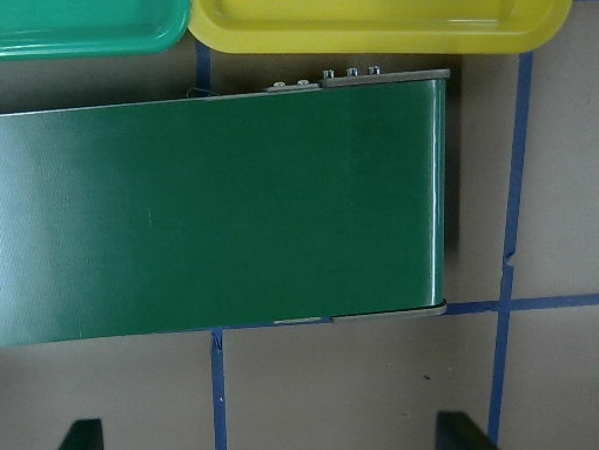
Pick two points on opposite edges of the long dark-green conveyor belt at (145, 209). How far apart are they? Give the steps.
Physical size ~ 14.9 cm
Edge pixels: (136, 105), (157, 331)
Size in the image = sqrt((157 - 136)**2 + (331 - 105)**2) = 227 px
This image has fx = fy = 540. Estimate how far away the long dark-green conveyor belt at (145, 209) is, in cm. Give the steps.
Depth = focal length * physical size / size in the image = 540 * 14.9 / 227 = 35.4 cm
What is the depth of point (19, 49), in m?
0.357
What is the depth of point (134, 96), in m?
0.396
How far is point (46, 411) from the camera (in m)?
0.457
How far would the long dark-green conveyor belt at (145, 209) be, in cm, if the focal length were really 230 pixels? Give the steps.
Depth = focal length * physical size / size in the image = 230 * 14.9 / 227 = 15.1 cm
